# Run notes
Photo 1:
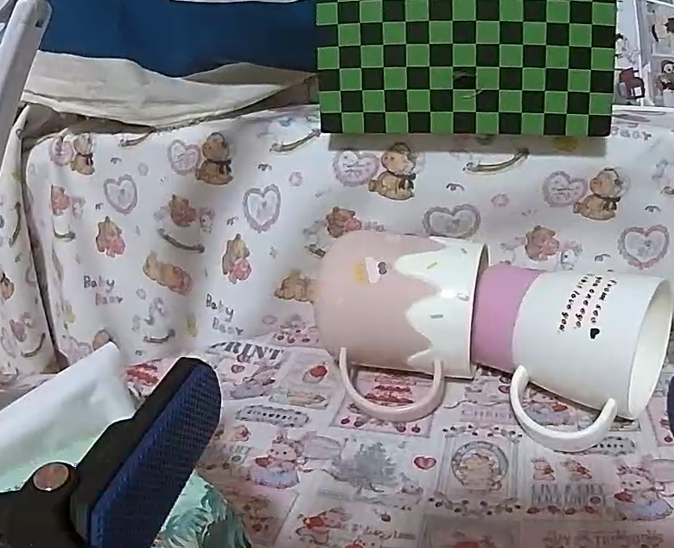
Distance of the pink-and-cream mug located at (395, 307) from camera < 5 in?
Nope
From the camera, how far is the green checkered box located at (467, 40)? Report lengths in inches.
10.5 in
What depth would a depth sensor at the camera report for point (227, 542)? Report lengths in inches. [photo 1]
6.8 in
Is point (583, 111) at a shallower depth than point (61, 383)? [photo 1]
Nope
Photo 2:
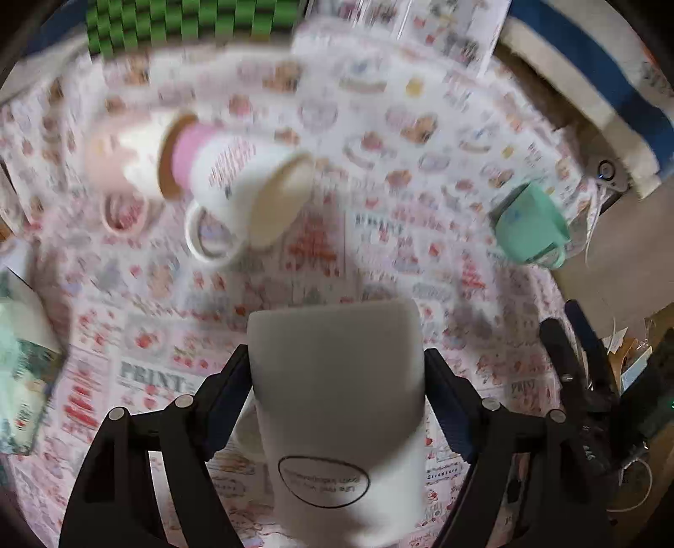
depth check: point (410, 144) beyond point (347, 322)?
Yep
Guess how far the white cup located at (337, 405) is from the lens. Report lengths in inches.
3.4 in
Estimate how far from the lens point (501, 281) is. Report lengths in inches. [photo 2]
10.7 in
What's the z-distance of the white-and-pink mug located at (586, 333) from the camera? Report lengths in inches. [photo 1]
9.4 in
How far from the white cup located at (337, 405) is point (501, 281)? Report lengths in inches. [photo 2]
11.0 in
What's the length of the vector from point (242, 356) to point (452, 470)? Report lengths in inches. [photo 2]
7.8 in
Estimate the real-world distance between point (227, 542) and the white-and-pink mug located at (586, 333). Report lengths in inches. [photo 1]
7.4 in
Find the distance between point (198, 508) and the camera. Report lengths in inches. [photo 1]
6.7 in
